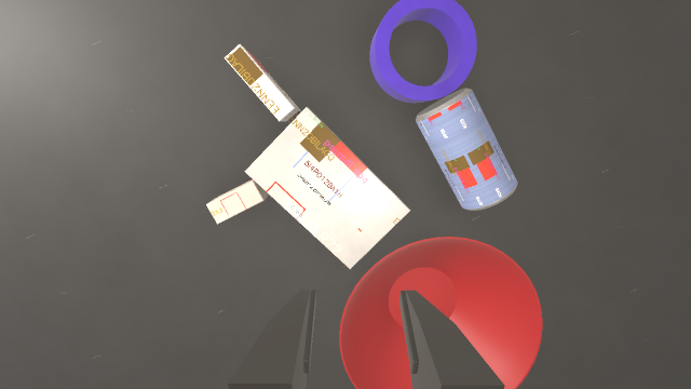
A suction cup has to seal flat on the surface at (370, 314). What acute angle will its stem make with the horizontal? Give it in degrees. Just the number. 40
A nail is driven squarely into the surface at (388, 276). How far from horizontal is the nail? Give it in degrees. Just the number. 41
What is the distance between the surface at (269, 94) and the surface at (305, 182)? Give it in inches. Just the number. 3.8
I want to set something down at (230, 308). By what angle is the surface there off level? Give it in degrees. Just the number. 0
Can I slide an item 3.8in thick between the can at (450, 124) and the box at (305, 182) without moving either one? No.
